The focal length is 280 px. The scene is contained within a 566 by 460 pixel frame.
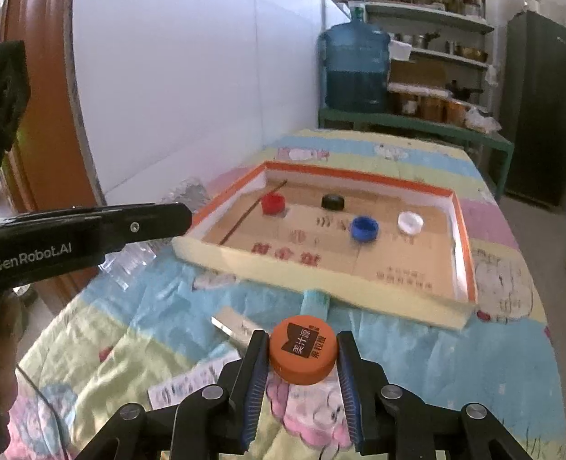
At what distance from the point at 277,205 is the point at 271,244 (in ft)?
0.210

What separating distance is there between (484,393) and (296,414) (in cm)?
14.0

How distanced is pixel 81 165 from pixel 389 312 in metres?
0.358

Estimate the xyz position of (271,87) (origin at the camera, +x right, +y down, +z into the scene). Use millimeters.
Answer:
(-34, -371, 662)

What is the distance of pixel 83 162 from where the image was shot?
260 mm

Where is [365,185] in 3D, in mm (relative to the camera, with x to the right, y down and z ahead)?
(121, -68, 399)

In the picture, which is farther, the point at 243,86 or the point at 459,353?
the point at 243,86

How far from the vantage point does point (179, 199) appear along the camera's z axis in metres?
0.163

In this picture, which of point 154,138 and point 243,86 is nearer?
point 154,138

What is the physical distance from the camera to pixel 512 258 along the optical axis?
10.24 inches

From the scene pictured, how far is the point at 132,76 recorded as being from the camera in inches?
11.48

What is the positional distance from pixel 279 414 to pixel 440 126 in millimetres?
1090

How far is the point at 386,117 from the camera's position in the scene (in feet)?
3.213

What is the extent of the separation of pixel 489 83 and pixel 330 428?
2.240m

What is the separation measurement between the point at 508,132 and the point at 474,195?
1.750 metres

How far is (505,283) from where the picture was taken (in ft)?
0.744

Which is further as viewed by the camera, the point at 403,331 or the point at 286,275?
the point at 286,275

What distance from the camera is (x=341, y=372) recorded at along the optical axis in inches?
3.68

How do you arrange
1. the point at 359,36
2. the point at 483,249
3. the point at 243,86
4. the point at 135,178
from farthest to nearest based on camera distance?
the point at 359,36, the point at 243,86, the point at 135,178, the point at 483,249

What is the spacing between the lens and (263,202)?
0.354 metres

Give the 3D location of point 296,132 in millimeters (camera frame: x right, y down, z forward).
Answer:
(36, -281, 774)

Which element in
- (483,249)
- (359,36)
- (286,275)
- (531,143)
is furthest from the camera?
(531,143)

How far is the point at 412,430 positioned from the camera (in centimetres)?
5.2
